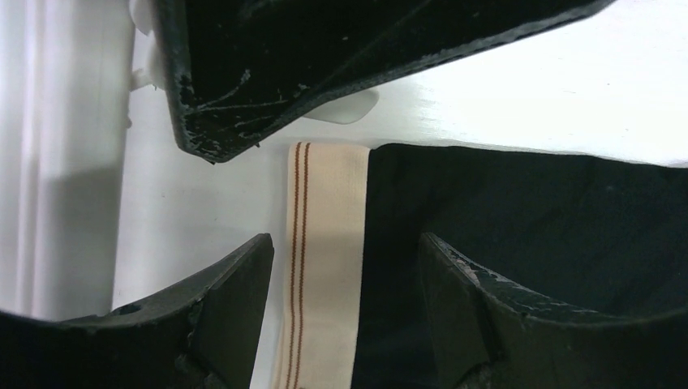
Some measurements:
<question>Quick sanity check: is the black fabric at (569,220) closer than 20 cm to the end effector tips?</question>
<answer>yes</answer>
